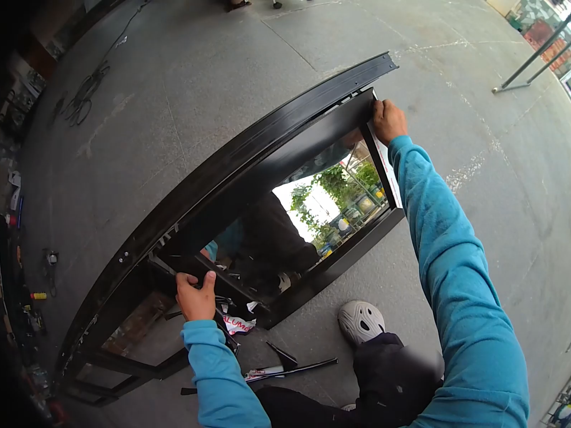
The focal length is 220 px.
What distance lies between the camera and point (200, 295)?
363 millimetres

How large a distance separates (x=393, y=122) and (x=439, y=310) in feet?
1.094

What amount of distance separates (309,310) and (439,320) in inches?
17.97

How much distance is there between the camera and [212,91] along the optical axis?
77.1 centimetres

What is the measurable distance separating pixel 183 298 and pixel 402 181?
43.8 centimetres

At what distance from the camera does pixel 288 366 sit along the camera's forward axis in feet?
1.856

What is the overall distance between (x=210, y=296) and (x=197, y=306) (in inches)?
1.34

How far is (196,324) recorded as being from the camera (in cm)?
32.3

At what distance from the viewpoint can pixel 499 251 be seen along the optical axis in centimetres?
54.3

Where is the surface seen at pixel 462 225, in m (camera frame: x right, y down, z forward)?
(0.226, 0.016, 0.216)

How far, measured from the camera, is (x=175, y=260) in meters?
0.401

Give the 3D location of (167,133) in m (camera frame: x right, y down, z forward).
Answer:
(-0.486, -0.316, 0.758)

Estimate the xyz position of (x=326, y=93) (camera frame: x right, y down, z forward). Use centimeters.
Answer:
(5.8, -18.4, 29.7)

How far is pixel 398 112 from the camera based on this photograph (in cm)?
35.6

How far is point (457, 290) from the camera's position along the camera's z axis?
173 millimetres

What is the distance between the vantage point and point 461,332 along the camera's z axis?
0.144m

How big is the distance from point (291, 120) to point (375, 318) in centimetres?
55.5
